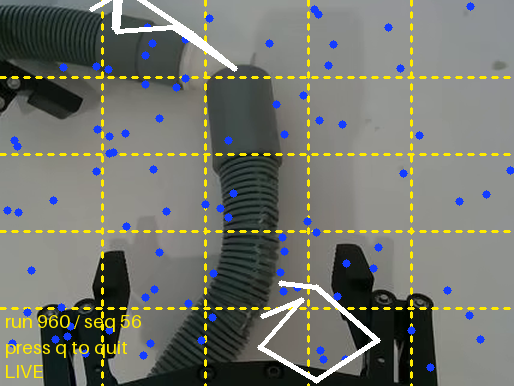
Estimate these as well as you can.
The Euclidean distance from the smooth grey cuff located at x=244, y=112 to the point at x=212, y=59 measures 2.9 centimetres.
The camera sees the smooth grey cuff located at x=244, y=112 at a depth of 15.4 centimetres.
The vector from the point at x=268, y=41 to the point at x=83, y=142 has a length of 8.3 centimetres.
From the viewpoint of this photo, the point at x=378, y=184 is 16.9 centimetres away.
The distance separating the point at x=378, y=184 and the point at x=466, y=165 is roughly 3.0 centimetres.
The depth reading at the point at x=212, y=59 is 17.0 centimetres.
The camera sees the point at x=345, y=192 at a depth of 16.9 centimetres.
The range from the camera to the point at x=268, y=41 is 18.8 centimetres.
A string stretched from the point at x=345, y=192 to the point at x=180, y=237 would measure 6.1 centimetres.
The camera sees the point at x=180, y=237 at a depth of 16.9 centimetres.
